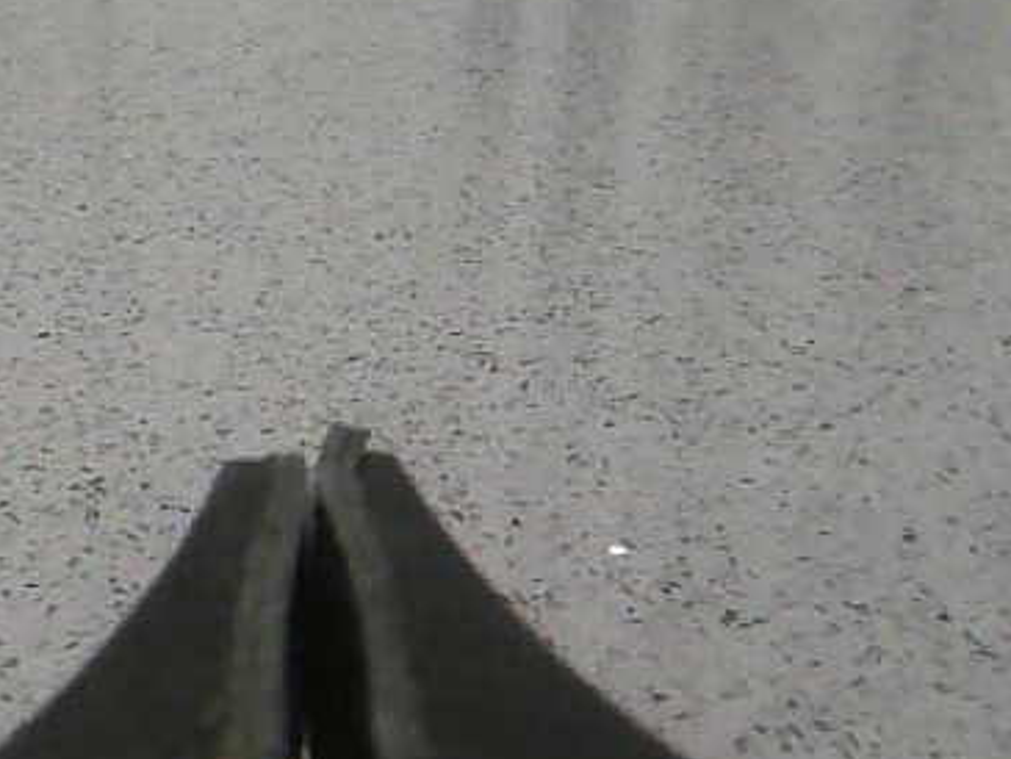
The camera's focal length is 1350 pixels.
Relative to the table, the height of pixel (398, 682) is 91 mm.
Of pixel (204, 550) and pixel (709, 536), pixel (709, 536) is lower.
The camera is 150 mm above the table.
